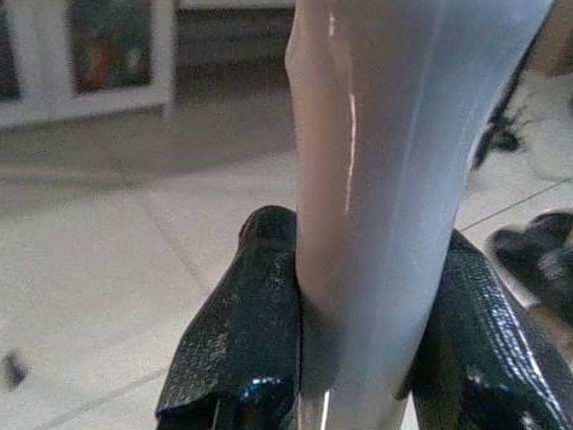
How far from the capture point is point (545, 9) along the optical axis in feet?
0.185

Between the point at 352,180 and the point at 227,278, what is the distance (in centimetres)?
3.0

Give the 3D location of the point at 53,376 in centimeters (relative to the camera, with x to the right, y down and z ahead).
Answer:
(-38.0, 26.3, 83.8)

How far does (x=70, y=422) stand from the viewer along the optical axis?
2.602ft

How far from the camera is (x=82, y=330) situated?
0.897 meters

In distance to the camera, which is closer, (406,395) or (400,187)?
(400,187)

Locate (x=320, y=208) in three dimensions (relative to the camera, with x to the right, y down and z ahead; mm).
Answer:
(4, -1, 61)

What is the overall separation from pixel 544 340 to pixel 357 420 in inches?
1.30

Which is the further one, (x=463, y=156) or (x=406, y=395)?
(x=406, y=395)

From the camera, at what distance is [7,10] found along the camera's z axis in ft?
3.460

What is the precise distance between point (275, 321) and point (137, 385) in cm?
86.2

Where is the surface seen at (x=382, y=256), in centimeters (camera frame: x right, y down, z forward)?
(1.2, 0.5, 5.9)

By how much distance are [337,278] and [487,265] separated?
22 millimetres

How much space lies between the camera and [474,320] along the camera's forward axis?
6.0cm

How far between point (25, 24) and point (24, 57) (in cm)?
7.6

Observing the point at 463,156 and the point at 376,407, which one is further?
the point at 376,407

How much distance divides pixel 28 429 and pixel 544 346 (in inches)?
34.98

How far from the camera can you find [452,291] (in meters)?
0.065

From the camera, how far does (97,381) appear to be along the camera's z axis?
33.12 inches

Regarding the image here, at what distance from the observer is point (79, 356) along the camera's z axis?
34.03 inches

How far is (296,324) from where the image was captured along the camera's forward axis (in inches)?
2.53
